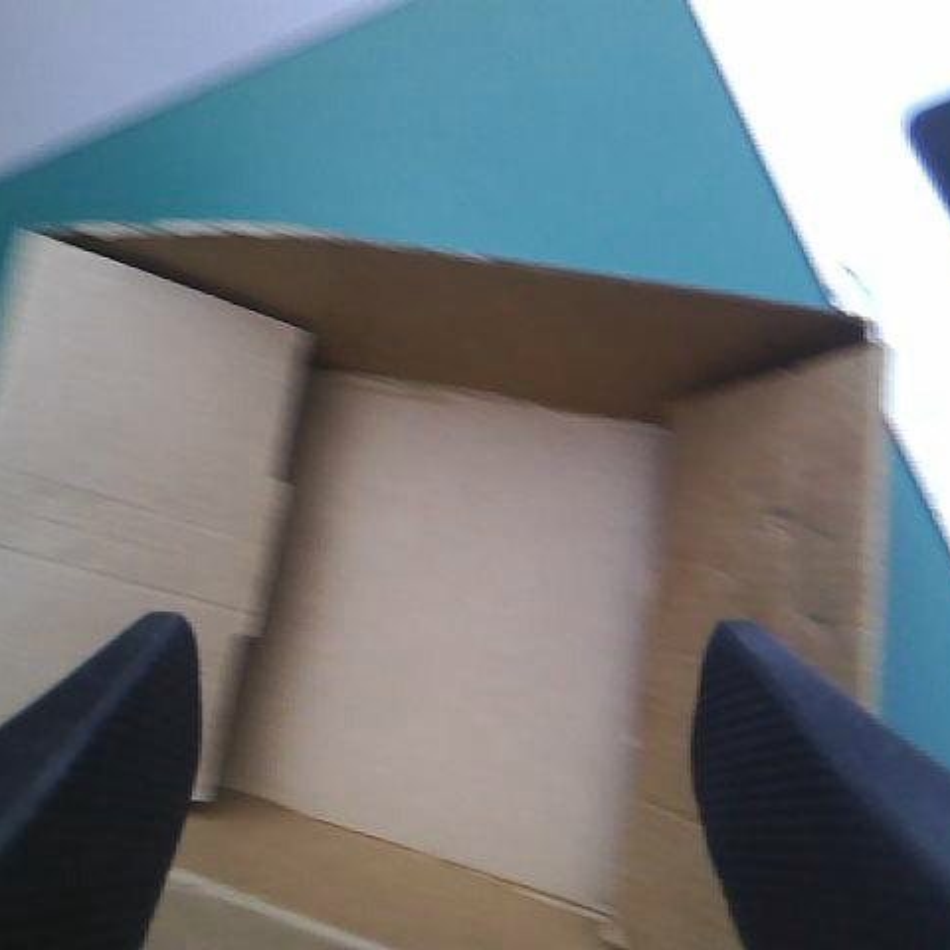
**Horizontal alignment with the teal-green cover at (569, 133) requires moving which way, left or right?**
My answer: right.

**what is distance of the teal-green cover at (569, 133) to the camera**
439 millimeters, roughly.

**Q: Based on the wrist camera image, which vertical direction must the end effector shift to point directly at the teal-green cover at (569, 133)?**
Move up in the image.

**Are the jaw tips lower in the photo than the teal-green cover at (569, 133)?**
Yes.

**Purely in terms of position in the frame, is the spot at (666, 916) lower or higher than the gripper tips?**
In the frame, the spot at (666, 916) appears lower than the gripper tips.

